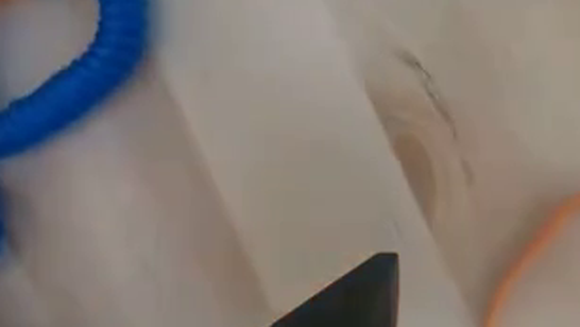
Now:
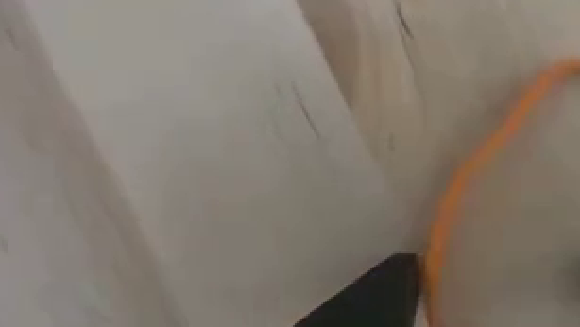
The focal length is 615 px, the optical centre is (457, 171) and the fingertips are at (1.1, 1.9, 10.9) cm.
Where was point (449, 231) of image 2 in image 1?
[501, 316]
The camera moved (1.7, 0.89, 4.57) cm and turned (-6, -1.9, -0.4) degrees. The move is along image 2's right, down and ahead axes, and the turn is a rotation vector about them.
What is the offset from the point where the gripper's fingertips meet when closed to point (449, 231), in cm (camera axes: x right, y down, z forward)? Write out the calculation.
Same point in image 1: (501, 316)
Lens distortion: small
Corrected for the turn = (501, 316) rotated by (6, 1.9, 0.4) degrees = (520, 250)
Parallax in x = 520 - 449 = 71 px
Pixels from centre = 520 - 457 = 63 px
Depth = (focal length * move right - pixels from centre * move ahead) / parallax = (615 * 1.7 - 63 * 4.57) / 71 = (1045.5 - 287.91) / 71 = 757.59 / 71 = 10.7 cm
Right of the camera = (x - centre x) * depth / focal length = (449 - 457) * 10.7 / 615 = -0.1 cm
Down from the camera = (y - centre y) * depth / focal length = (231 - 171) * 10.7 / 615 = 1.0 cm
Offset = (right, down, depth) - fingertips = (-0.1, 1.0, 10.7) - (1.1, 1.9, 10.9) = (-1.2, -0.9, -0.2) cm
Between the fingers? yes
